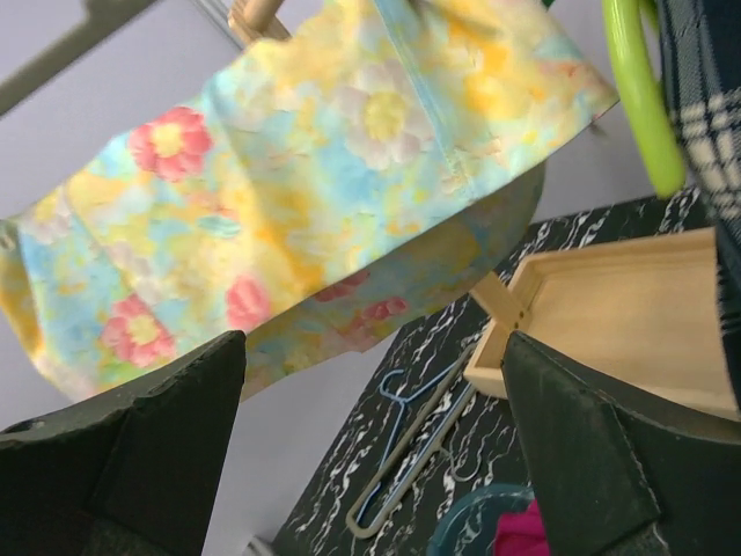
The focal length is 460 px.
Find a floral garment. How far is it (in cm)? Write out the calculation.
Location: (345, 178)
Edge pixels: (47, 377), (562, 32)
Size in pixels = √((562 - 47)² + (377 - 32)²) = 620 px
True size ≈ 33.3 cm
Depth = focal length × true size / size in pixels = 460 × 33.3 / 620 = 24.7 cm
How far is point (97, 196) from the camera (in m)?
0.256
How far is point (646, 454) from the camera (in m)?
0.070
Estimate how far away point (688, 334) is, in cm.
50.9
